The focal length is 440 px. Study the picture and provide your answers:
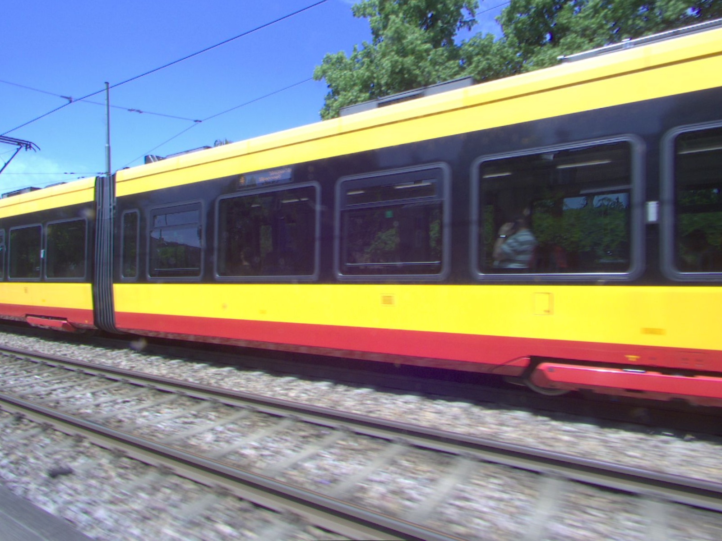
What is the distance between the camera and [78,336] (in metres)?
10.3

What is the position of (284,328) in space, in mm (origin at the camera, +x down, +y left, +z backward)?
(785, 1070, -6174)

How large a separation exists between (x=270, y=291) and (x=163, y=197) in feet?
9.75

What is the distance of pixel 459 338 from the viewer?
189 inches

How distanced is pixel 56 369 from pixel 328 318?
4947mm

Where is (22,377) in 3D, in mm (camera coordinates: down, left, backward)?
(1584, 5239, -6822)

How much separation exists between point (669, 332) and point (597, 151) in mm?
1697

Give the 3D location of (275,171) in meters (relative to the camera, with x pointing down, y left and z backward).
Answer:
(-1.39, 1.24, -6.50)

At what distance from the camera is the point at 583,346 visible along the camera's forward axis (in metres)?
4.17

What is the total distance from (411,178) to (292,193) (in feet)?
6.09

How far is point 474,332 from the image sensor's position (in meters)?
4.74

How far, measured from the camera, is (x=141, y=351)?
8.73 meters

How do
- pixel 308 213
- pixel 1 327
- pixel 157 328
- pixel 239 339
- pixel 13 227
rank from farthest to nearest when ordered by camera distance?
pixel 1 327, pixel 13 227, pixel 308 213, pixel 157 328, pixel 239 339

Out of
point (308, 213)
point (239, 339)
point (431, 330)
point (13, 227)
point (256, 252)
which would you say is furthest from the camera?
point (13, 227)

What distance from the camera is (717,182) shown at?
3669 millimetres

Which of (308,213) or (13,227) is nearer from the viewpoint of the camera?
(308,213)

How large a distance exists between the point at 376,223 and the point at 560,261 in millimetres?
2104

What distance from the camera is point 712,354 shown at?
12.0ft

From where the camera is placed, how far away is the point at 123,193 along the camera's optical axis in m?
8.49

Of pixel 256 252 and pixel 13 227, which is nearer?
pixel 256 252

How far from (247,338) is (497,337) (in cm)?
368

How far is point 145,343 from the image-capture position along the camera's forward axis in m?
8.85

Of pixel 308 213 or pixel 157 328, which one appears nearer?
pixel 157 328
